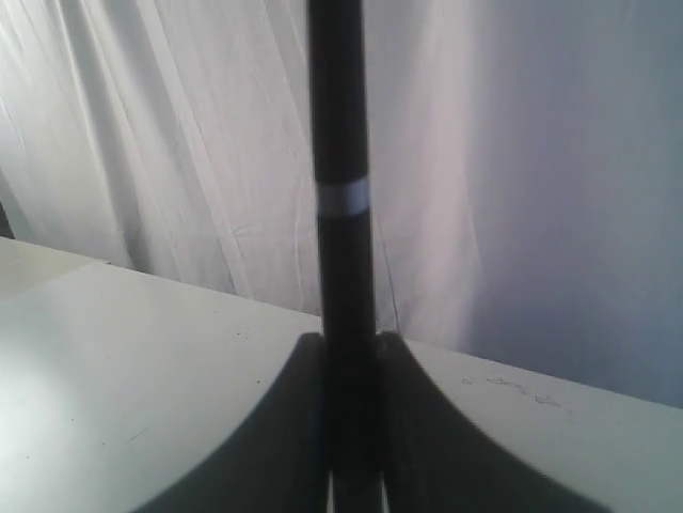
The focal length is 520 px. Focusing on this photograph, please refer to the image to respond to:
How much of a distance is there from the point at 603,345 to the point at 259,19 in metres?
0.590

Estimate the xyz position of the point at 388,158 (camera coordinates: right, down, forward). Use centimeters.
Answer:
(6.0, -9.3, 65.5)

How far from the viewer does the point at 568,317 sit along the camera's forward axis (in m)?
0.552

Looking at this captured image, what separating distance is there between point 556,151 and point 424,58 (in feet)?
0.562

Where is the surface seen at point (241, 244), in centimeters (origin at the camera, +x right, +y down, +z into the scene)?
(-19.1, 2.0, 101.6)

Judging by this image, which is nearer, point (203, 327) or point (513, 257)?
point (513, 257)

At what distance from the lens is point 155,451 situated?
52.1 cm

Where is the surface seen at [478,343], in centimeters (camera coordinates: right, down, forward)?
(16.9, 13.5, 64.7)

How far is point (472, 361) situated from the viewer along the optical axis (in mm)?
545

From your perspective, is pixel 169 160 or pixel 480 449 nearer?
pixel 480 449

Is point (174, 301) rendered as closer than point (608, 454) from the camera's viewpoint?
No

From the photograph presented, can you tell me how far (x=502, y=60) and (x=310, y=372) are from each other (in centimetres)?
47.2

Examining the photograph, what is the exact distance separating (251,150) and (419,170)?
1.155 ft

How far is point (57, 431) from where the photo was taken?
1.960 feet

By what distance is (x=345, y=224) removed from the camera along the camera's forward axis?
92 millimetres

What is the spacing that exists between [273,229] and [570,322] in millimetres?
519

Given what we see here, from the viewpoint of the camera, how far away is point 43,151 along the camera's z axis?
1671mm

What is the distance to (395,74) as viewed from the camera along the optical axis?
0.599 metres

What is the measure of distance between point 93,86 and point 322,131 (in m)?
1.305

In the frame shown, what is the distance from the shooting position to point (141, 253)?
4.664 feet

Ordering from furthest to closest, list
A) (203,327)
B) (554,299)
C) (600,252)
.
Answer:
(203,327) > (554,299) > (600,252)

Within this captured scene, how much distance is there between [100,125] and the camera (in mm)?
1280

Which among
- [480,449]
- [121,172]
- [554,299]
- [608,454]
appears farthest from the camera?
[121,172]
